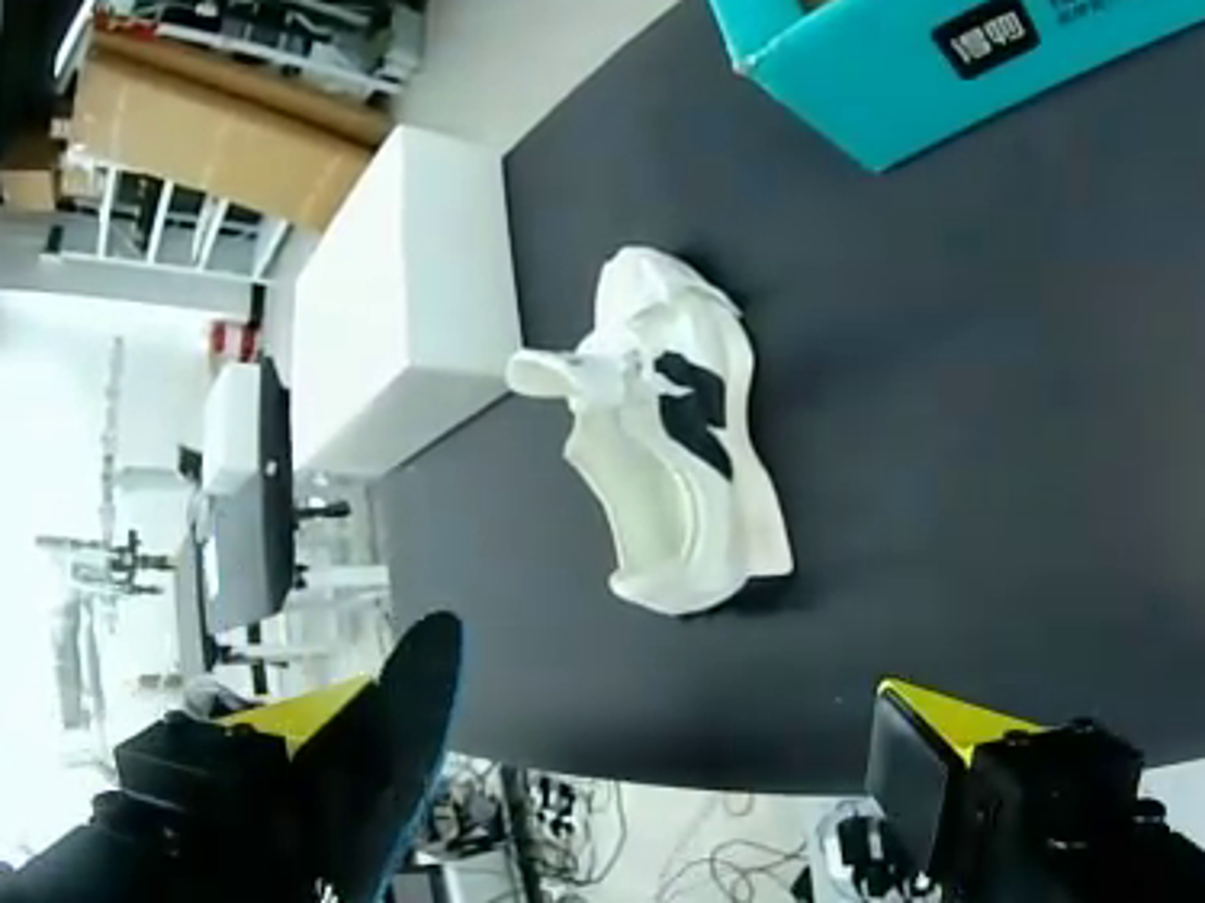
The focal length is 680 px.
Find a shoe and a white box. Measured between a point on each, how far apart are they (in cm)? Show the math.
Shoe: at (653, 384), depth ≈ 45.5 cm
White box: at (406, 297), depth ≈ 61.6 cm
Difference across the image ≈ 25.3 cm
Depth difference = 61.6 - 45.5 = 16.1 cm
Total distance = √(difference across the image² + depth difference²) = √(25.3² + 16.1²) = 30.0 cm
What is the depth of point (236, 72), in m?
2.511
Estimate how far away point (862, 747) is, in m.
0.409
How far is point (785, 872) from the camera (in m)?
1.252
